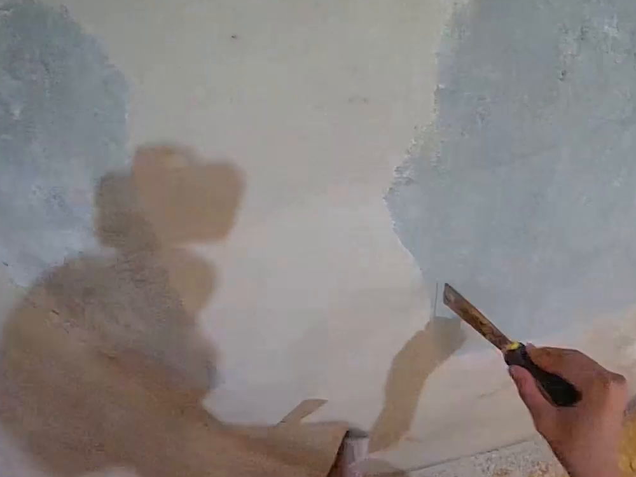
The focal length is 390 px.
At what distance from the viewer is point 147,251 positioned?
314 mm

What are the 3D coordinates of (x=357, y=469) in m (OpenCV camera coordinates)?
(0.040, 0.281, 0.418)

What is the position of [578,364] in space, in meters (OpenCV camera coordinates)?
(0.209, 0.100, 0.253)

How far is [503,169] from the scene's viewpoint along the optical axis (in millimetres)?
275

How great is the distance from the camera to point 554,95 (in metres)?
0.226

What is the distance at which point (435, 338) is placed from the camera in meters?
0.473

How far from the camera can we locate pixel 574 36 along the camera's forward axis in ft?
0.625

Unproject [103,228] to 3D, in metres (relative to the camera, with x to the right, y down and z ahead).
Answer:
(-0.175, -0.012, 0.282)

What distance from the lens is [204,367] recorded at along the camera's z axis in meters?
0.479

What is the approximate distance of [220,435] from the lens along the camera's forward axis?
0.582m

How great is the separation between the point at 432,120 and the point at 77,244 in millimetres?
291

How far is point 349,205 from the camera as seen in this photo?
11.57 inches

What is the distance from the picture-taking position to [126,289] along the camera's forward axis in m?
0.346
